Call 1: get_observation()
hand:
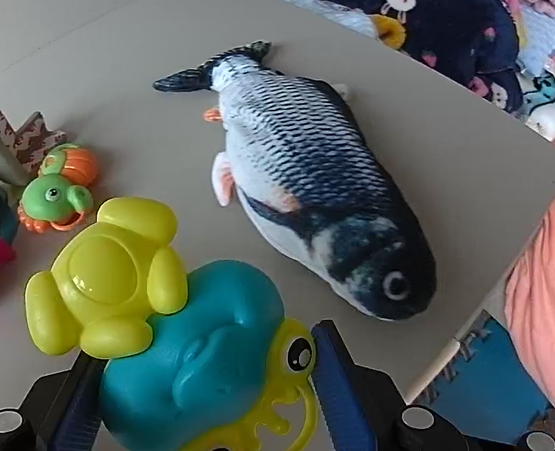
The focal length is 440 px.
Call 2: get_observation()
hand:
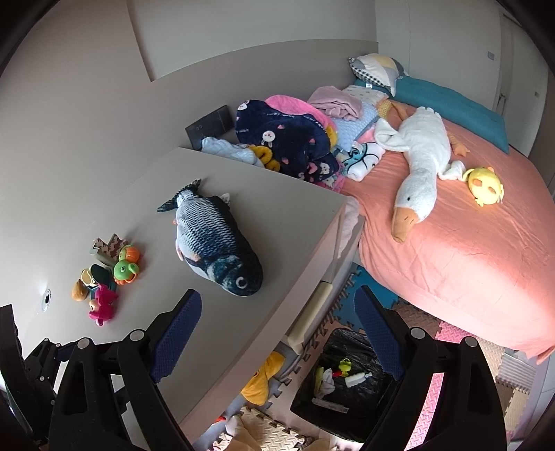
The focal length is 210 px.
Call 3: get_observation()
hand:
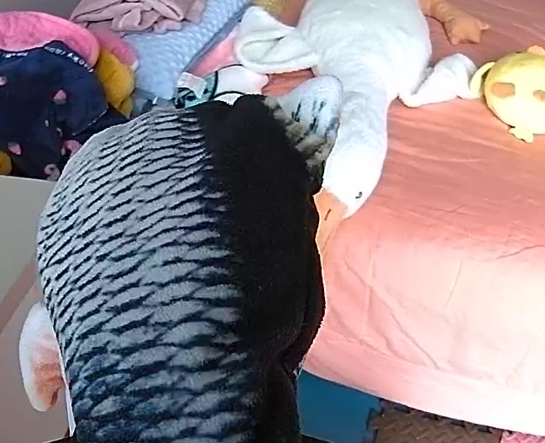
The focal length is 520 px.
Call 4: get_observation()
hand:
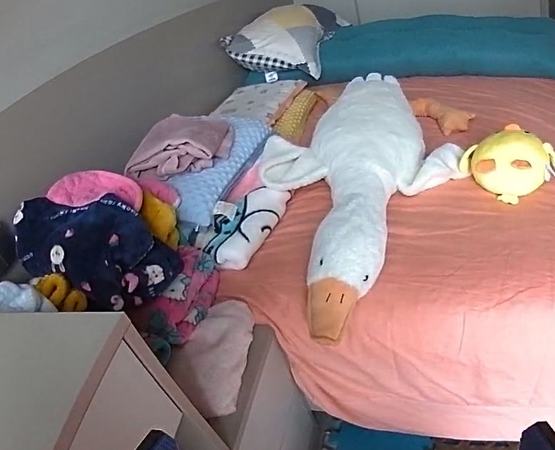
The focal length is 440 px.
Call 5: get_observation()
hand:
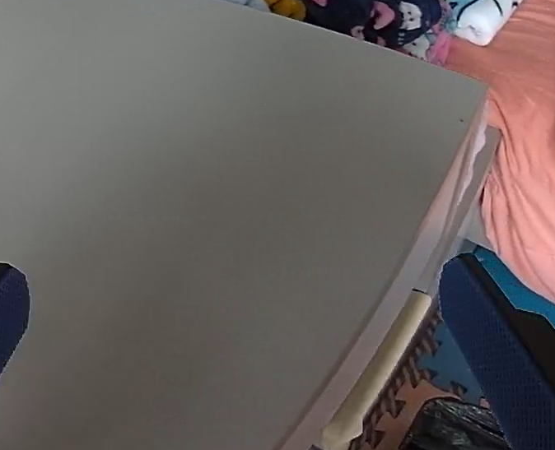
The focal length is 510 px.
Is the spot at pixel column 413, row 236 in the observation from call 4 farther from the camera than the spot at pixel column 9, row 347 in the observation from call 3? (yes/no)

yes

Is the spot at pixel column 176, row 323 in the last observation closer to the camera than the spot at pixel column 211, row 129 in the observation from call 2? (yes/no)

yes

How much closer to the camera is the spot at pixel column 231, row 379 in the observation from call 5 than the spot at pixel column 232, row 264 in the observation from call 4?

63.8 cm

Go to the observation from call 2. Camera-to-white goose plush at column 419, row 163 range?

63.4 cm

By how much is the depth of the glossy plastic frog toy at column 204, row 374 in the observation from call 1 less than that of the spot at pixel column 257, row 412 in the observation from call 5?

13.3 cm

